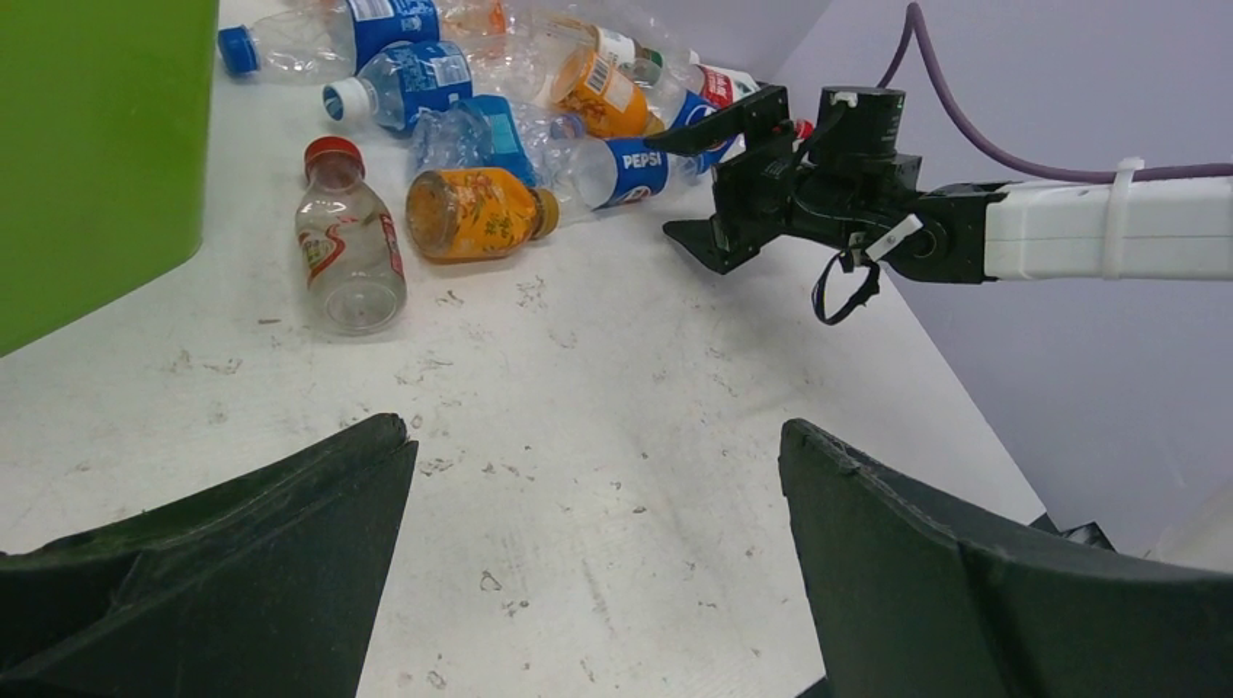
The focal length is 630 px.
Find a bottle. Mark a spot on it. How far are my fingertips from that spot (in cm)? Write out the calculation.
Where the fingertips would meet: at (591, 428), depth ~ 14.9 cm
Bottle: at (345, 224), depth ~ 39.9 cm
Ahead = object depth - fingertip depth = 39.9 - 14.9 = 25.0 cm
Right of the fingertips ~ -16.6 cm
Down from the fingertips ~ -10.1 cm
Distance = sqrt(ahead**2 + right**2 + down**2) = sqrt(25.0**2 + (-16.6)**2 + (-10.1)**2) = 31.7 cm
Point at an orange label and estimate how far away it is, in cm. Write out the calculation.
Pixel: (596, 93)
Edges: (584, 121), (623, 74)
Size in the image = sqrt((623 - 584)**2 + (121 - 74)**2) = 61 px
Physical size ~ 5.9 cm
Distance = focal length * physical size / size in the image = 630 * 5.9 / 61 = 60.9 cm
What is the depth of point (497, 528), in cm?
39.6
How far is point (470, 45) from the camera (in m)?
0.569
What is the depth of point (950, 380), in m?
0.744
